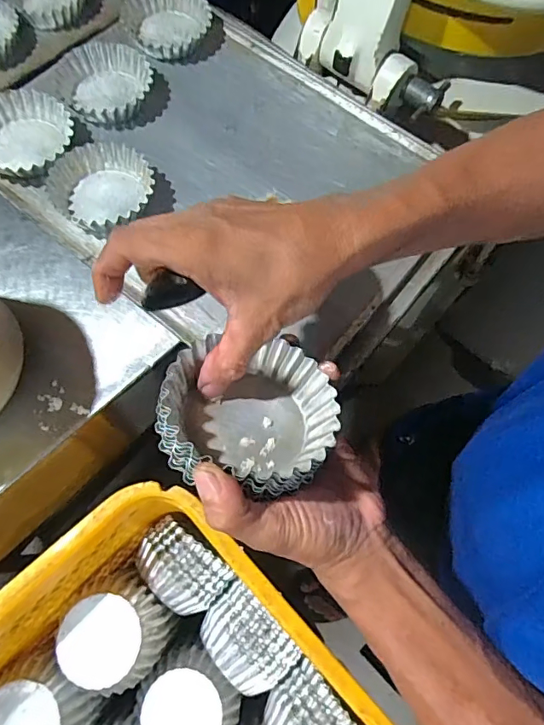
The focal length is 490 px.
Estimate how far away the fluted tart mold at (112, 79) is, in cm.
52.9
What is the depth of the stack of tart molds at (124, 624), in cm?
46.5
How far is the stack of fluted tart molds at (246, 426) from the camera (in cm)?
29.5
